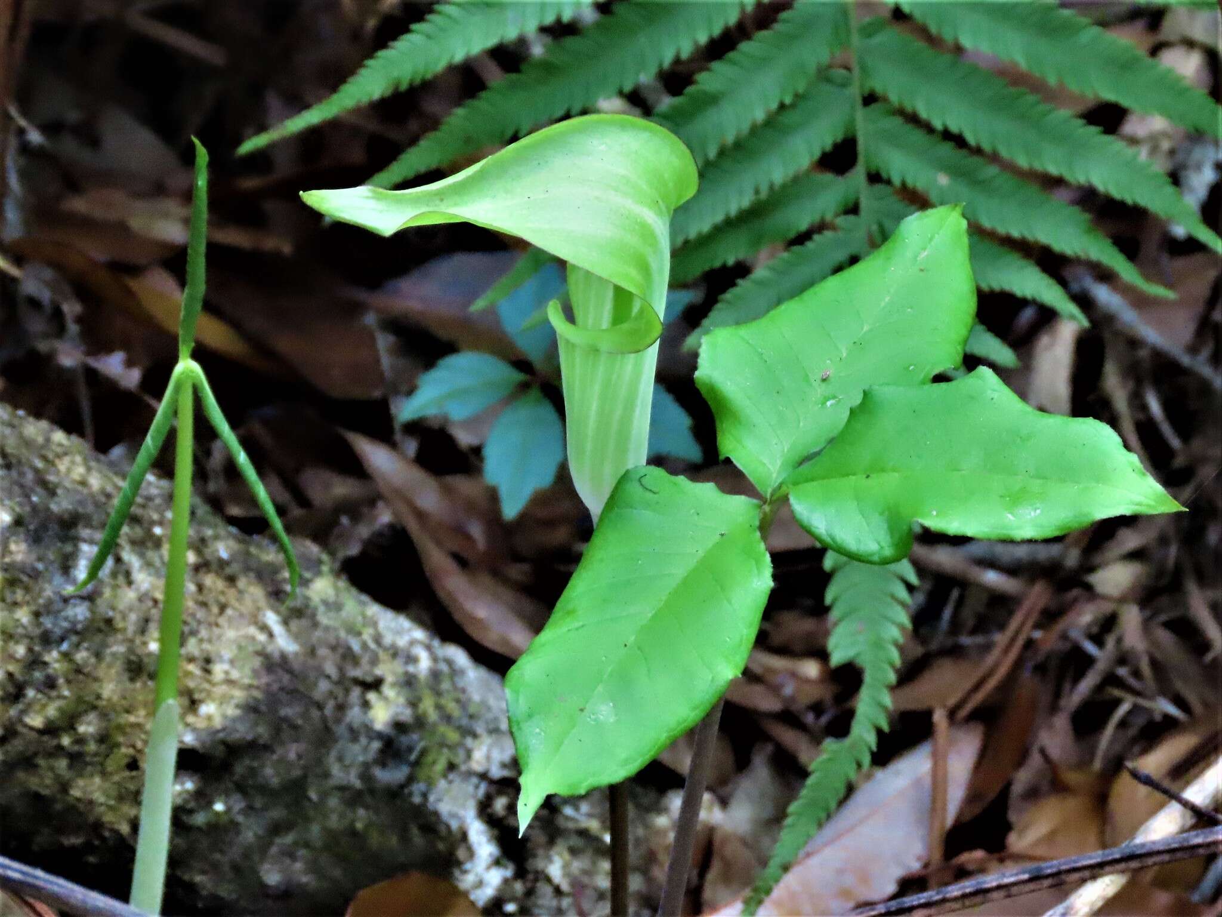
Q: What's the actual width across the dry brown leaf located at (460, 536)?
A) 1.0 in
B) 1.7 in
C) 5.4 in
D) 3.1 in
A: A) 1.0 in
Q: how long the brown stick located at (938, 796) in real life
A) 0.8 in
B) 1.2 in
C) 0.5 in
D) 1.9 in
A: D) 1.9 in
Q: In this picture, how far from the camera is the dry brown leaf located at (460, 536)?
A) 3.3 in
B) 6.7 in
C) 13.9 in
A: C) 13.9 in
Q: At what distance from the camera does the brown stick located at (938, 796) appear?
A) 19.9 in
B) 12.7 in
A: B) 12.7 in
